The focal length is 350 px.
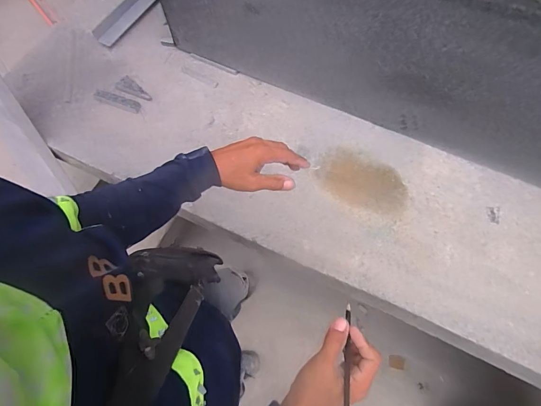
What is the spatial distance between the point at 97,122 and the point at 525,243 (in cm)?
110.4

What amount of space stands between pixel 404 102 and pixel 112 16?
34.52 inches

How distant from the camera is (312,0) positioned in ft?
2.227

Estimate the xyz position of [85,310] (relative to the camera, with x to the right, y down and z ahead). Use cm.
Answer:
(-13.7, 7.9, 25.6)

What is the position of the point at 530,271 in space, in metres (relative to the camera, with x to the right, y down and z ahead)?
(0.577, 0.152, 0.767)

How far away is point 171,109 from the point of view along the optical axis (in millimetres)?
946

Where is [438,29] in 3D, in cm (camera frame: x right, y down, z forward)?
(30.2, -31.2, 62.1)

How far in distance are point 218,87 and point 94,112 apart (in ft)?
1.131

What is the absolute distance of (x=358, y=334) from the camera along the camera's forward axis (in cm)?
46.9

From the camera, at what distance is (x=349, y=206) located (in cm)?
82.9

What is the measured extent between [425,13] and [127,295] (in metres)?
0.648

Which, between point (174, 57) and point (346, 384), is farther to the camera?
point (174, 57)

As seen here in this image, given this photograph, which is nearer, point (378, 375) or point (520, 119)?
point (520, 119)

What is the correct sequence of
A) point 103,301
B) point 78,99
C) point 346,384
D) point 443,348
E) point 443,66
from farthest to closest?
point 443,348
point 78,99
point 443,66
point 346,384
point 103,301

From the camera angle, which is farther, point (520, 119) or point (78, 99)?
point (78, 99)

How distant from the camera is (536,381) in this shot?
2.443ft

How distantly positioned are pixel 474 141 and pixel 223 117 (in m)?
0.623

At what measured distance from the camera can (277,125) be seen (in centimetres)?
93.0

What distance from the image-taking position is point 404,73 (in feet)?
2.411

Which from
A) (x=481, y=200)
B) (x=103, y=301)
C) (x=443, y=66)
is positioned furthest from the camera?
(x=481, y=200)

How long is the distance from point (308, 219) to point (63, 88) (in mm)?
788

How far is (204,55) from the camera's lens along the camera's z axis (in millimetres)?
978

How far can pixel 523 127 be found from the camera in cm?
71.9
